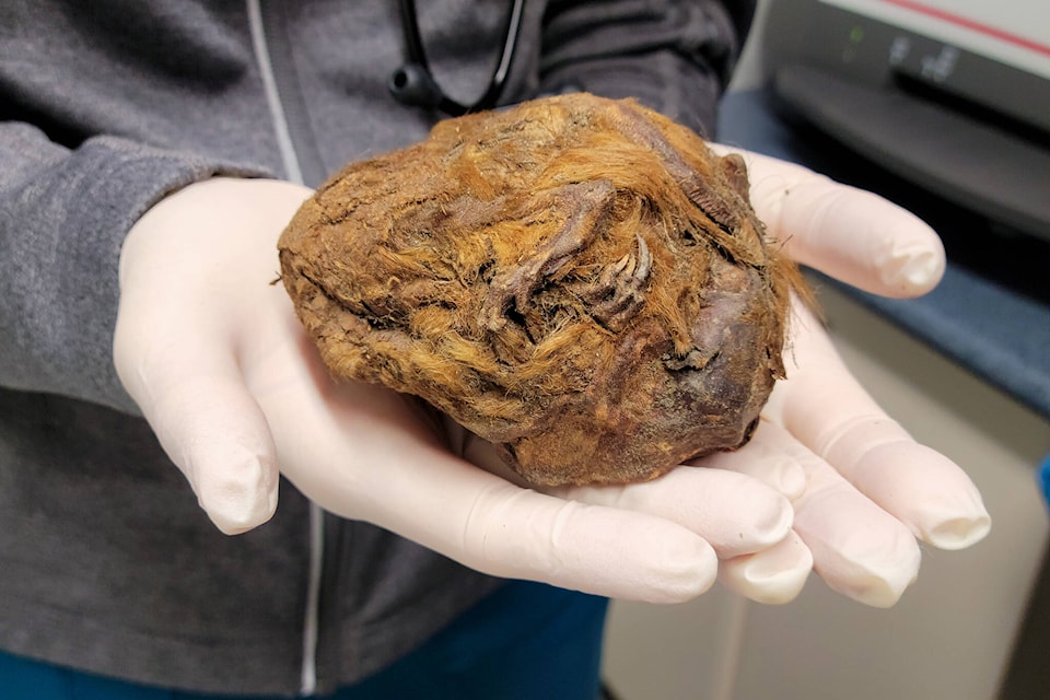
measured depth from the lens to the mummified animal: 12.6 inches
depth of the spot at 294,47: 16.6 inches
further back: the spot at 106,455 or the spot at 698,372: the spot at 106,455
